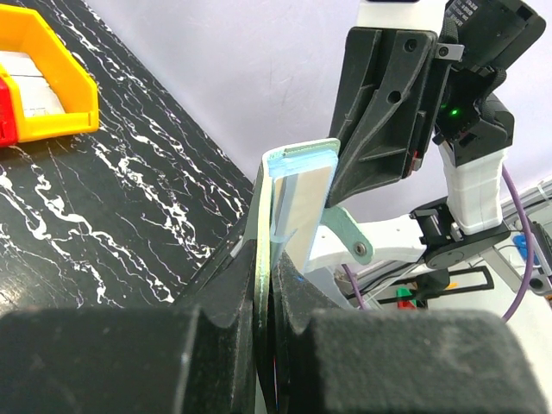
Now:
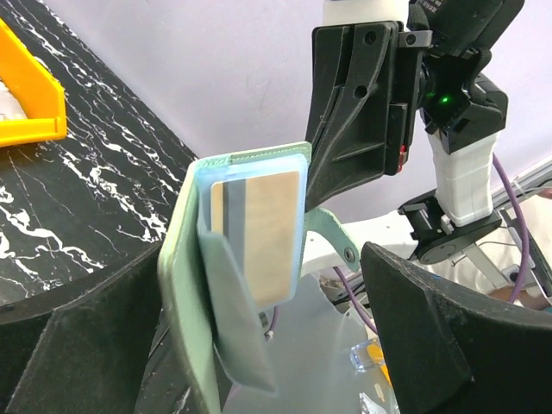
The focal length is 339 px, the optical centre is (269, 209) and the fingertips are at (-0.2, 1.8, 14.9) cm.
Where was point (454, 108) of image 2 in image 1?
[463, 122]
